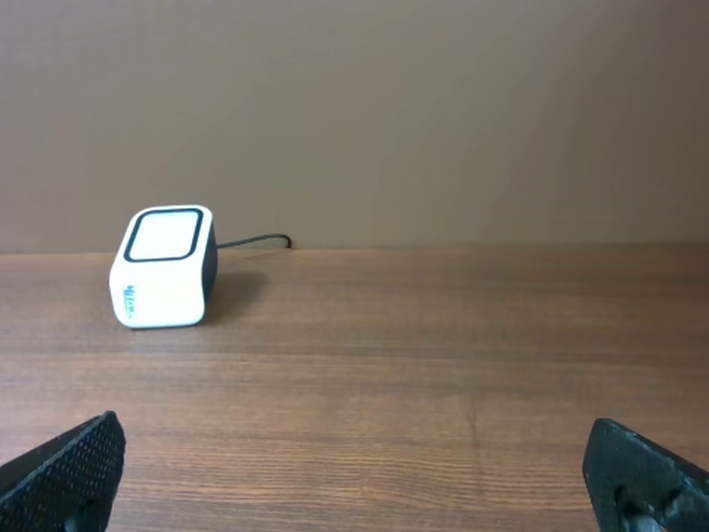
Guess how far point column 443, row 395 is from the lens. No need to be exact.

About 37 centimetres.

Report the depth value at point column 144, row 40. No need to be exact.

About 53 centimetres.

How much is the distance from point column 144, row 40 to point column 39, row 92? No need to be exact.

About 15 centimetres.

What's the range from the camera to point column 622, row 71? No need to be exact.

About 52 centimetres.

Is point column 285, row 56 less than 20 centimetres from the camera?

No.

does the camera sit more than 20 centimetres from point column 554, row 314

Yes.

